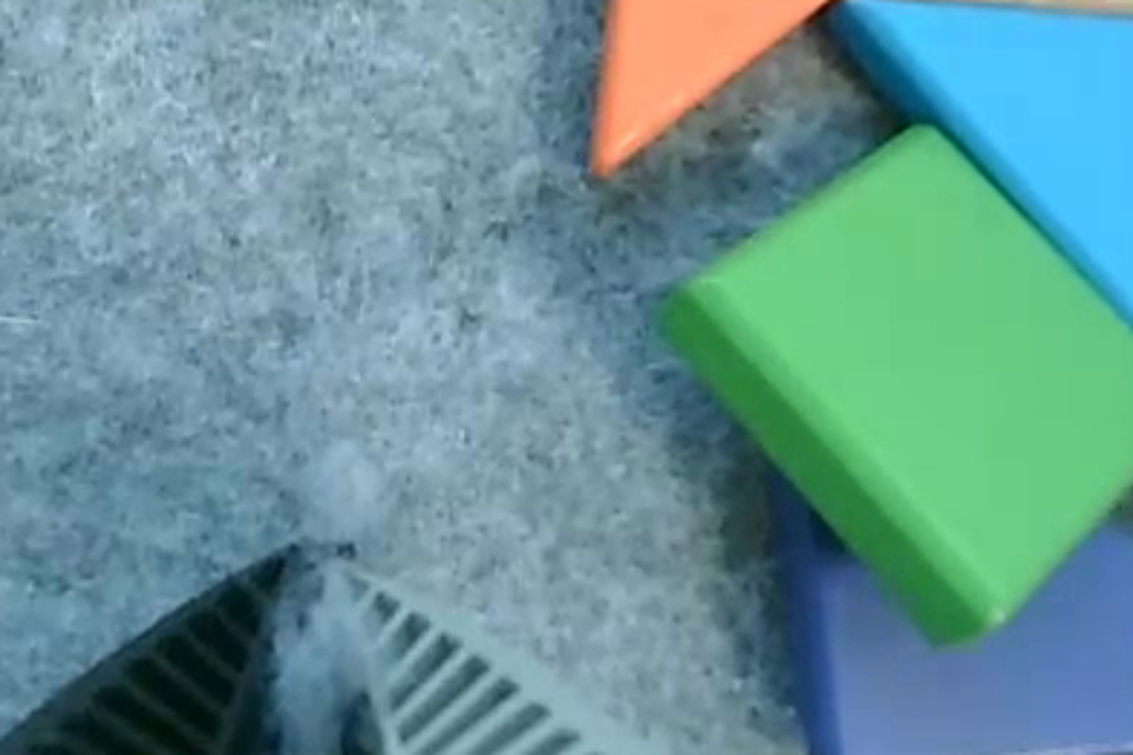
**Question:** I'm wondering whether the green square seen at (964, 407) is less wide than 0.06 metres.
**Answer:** Yes

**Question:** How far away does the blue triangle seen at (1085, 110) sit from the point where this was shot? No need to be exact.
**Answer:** Approx. 12 centimetres

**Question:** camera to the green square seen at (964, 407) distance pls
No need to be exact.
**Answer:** Approx. 11 centimetres

